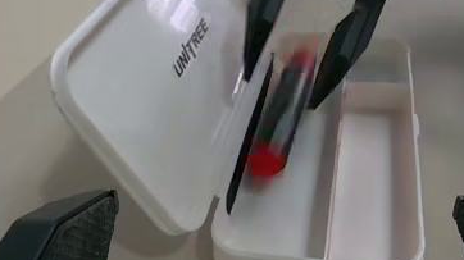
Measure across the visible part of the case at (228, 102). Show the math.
True size ≈ 15.0 cm
Endpoints: (93, 14), (422, 229)
Size in the image = √((422 − 93)² + (229 − 14)²) = 393 px
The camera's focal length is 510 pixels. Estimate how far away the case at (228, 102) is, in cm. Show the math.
Distance from the camera = focal length × true size ÷ size in the image = 510 × 15.0 ÷ 393 = 19.5 cm
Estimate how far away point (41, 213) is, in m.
0.08
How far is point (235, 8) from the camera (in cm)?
29.3
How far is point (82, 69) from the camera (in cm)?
17.6
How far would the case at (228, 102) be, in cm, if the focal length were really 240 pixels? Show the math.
Distance from the camera = focal length × true size ÷ size in the image = 240 × 15.0 ÷ 393 = 9.2 cm
